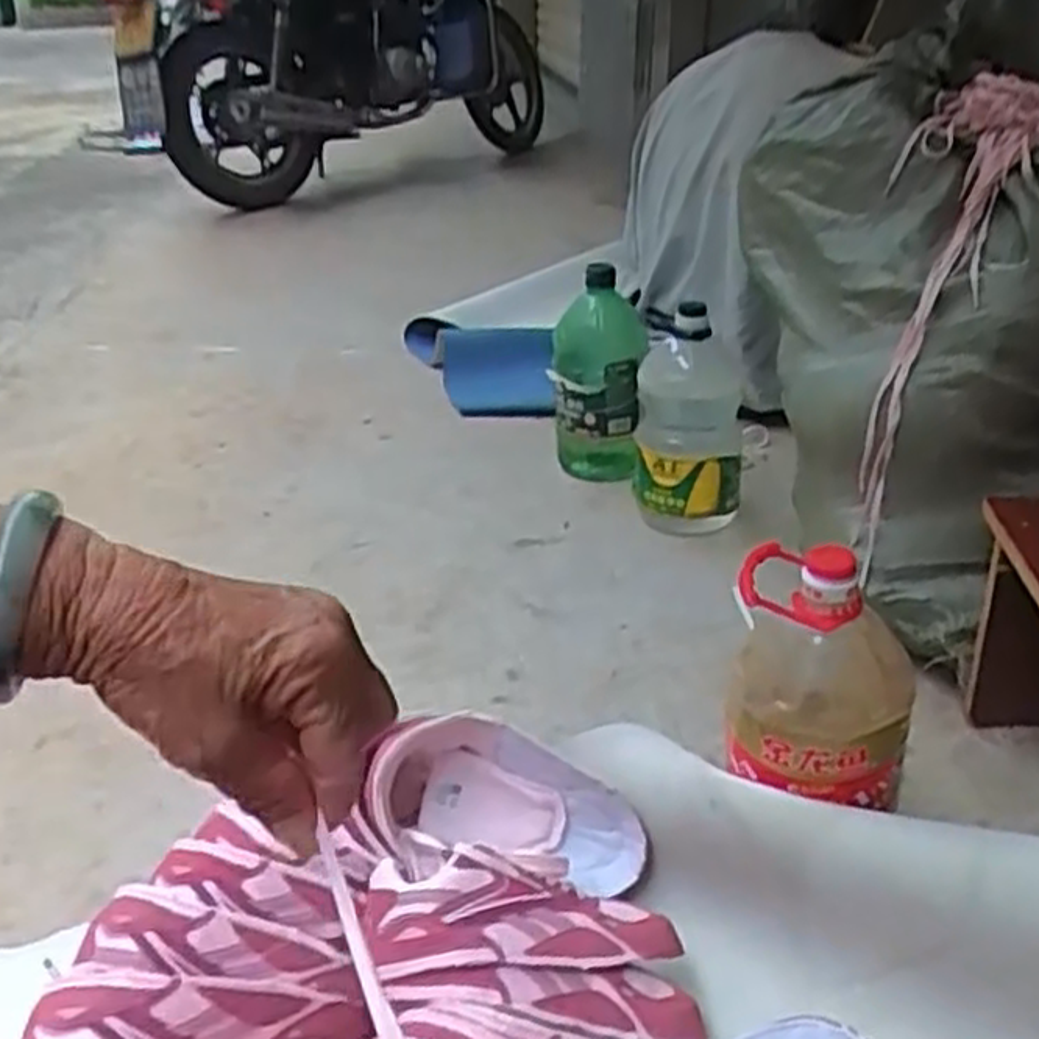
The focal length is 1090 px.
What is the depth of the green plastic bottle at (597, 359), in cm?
185.0
